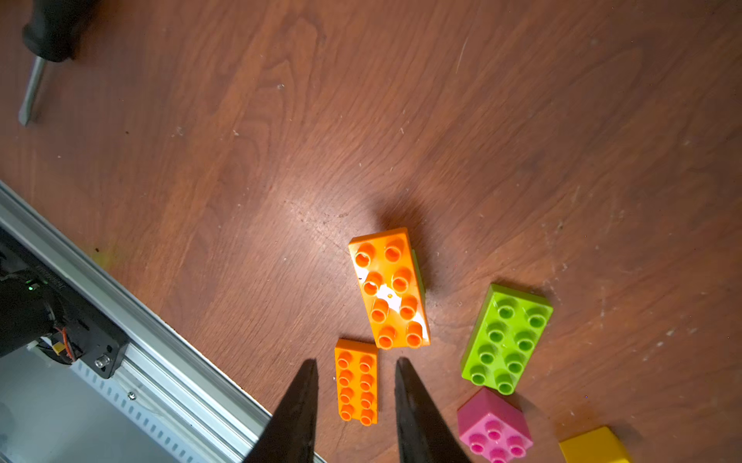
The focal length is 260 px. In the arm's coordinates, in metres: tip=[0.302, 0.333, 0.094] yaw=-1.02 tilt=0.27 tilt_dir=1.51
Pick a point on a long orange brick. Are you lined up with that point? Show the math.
Long orange brick: at (389, 288)
Where the gripper would land: (381, 298)
Error right in the picture ≈ 0.004 m
Error up in the picture ≈ 0.005 m
Picture right, in the arm's axes = (cos(yaw), sin(yaw)) = (cos(-1.02), sin(-1.02)) = (0.523, -0.852)
Picture up, in the arm's axes = (-sin(yaw), cos(yaw)) = (0.852, 0.523)
Move = error right × picture right + error up × picture up = 0.004 × (0.523, -0.852) + 0.005 × (0.852, 0.523) = (0.006, -0.001) m
Target = tip + move = (0.302, 0.333) + (0.006, -0.001) = (0.308, 0.332) m
Distance to move = √(0.006² + (-0.001)²) = 0.006 m
Lined up (within 0.02 m)? 0.006 < 0.02, so yes
